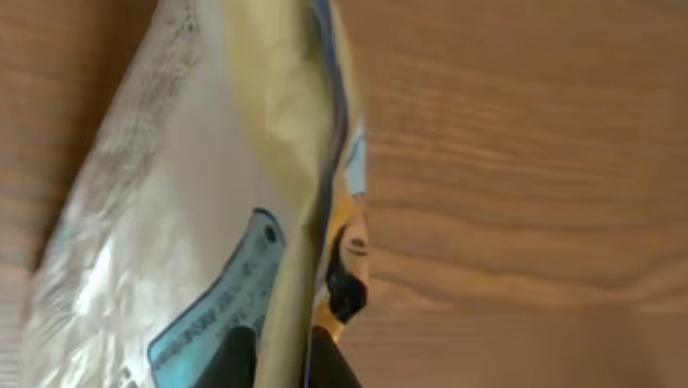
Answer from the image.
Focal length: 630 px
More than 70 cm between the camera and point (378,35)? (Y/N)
N.
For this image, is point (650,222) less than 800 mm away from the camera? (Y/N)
Y.
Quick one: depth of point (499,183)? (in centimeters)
35.6
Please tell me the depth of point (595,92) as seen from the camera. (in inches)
15.1
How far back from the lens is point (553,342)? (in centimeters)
39.5
